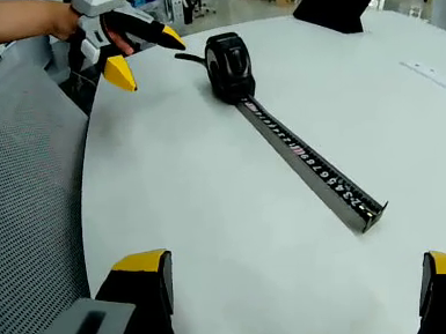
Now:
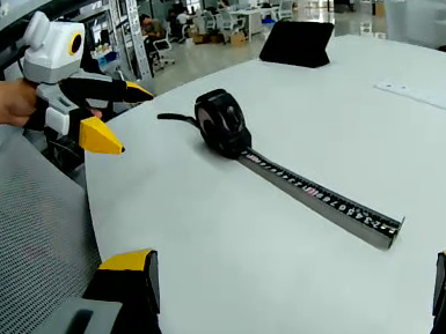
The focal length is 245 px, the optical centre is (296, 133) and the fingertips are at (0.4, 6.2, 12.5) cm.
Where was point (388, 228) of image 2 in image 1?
[367, 209]
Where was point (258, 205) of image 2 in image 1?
[246, 156]
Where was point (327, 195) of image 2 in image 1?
[312, 158]
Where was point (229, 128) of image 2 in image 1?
[232, 72]
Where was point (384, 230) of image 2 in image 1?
[361, 211]
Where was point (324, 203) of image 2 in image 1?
[307, 166]
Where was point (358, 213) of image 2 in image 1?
[339, 184]
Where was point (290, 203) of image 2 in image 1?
[275, 160]
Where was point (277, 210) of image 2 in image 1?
[262, 165]
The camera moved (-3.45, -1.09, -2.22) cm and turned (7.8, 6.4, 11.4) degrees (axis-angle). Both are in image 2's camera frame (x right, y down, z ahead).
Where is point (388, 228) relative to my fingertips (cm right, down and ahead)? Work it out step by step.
In image 1: (367, 209)
Lens distortion: too large to triangulate
Depth: about 20.4 cm
Right of the camera: about 8.4 cm
Down from the camera: about 8.7 cm
Offset = (right, down, depth) - fingertips = (8.4, 8.7, 20.4) - (0.4, 6.2, 12.5) = (8.0, 2.5, 7.9) cm
Between the fingers? no
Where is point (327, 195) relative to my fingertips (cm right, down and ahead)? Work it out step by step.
In image 1: (312, 158)
Lens distortion: small
With the camera's turn undone = (312, 158) rotated by (-7.8, -6.4, -11.4) degrees = (293, 191)
Parallax in x = 293 - 327 = -34 px
Pixels from centre = 293 - 296 = -3 px
Depth = (focal length * move right - pixels from centre * move ahead) / parallax = (245 * (-3.45) - (-3) * (-2.22)) / (-34) = (-845.25 - 6.66) / (-34) = -851.91 / (-34) = 25.1 cm
Right of the camera: about 3.2 cm
Down from the camera: about 6.5 cm
Offset = (right, down, depth) - fingertips = (3.2, 6.5, 25.1) - (0.4, 6.2, 12.5) = (2.8, 0.3, 12.6) cm
Between the fingers? no
